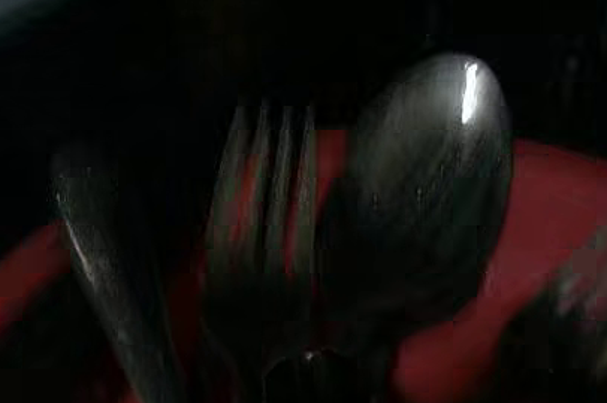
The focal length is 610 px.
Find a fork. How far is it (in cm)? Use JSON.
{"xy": [259, 244], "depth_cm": 11.9}
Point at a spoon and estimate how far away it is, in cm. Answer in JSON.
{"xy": [114, 260], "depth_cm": 10.5}
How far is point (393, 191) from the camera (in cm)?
11.9
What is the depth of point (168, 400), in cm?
9.6
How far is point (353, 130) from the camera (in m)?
0.129
